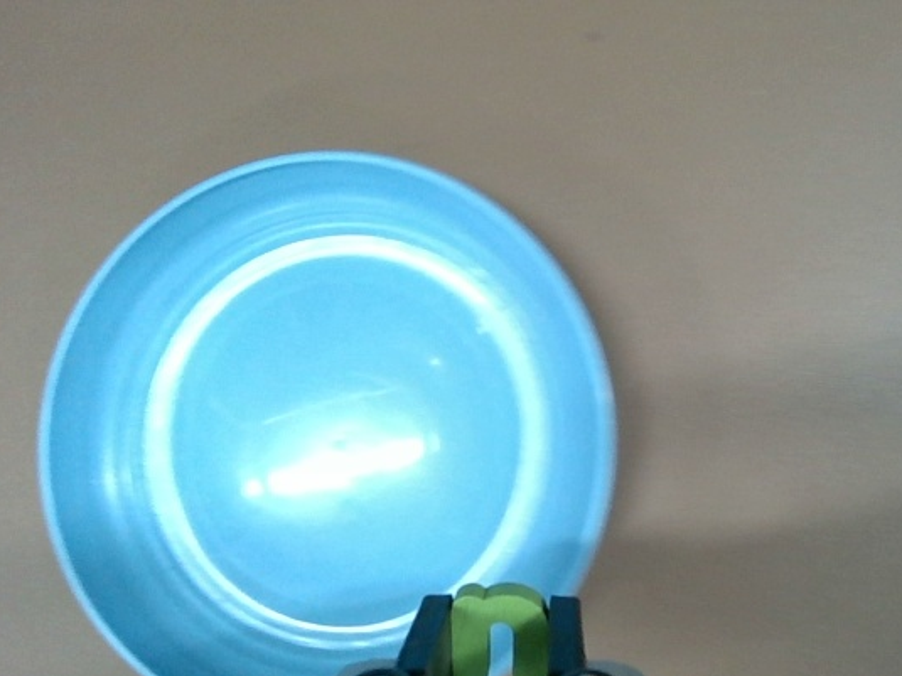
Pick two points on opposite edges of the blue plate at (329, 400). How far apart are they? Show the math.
Physical size: about 19.8 cm
Edges: (50, 527), (581, 307)
Size in the image = sqrt((581 - 50)^2 + (527 - 307)^2) = 575 px
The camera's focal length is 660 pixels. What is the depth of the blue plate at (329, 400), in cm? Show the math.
Depth = focal length * physical size / size in the image = 660 * 19.8 / 575 = 22.7 cm
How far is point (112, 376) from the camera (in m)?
0.238
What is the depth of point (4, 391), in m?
0.257
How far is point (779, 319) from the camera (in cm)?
23.9
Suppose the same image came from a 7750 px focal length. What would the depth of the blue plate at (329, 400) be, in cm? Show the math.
Depth = focal length * physical size / size in the image = 7750 * 19.8 / 575 = 266.9 cm
